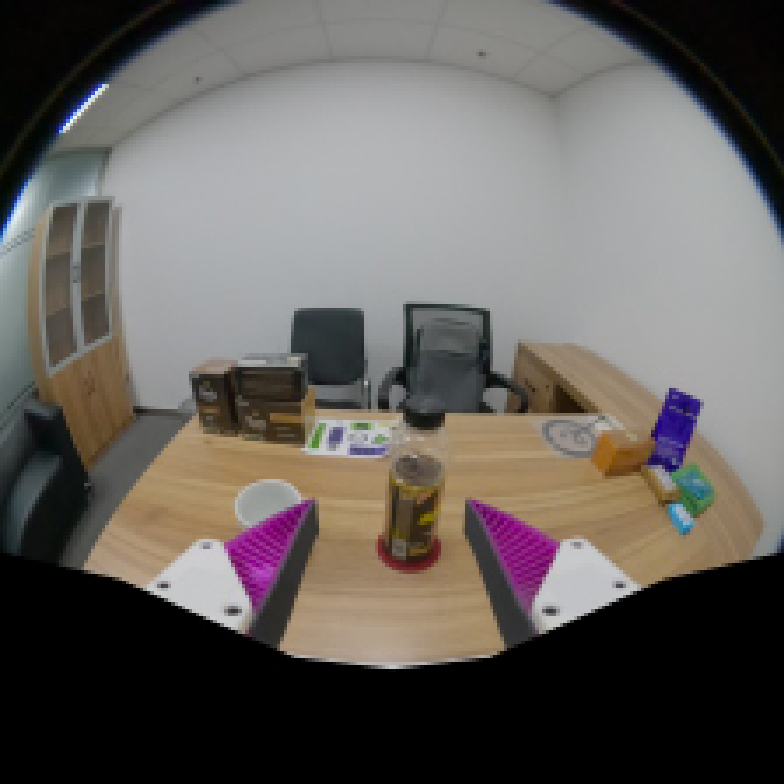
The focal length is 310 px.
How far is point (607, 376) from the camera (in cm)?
109.8
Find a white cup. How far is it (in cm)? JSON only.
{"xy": [253, 505], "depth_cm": 35.7}
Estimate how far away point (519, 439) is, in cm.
65.5
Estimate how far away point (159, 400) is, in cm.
187.3
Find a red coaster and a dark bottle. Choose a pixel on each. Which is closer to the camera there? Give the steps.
Red coaster: at (435, 554), depth: about 37.4 cm
Dark bottle: at (421, 446), depth: about 28.5 cm
Comparison: 28.5 < 37.4
Closer to the camera: dark bottle
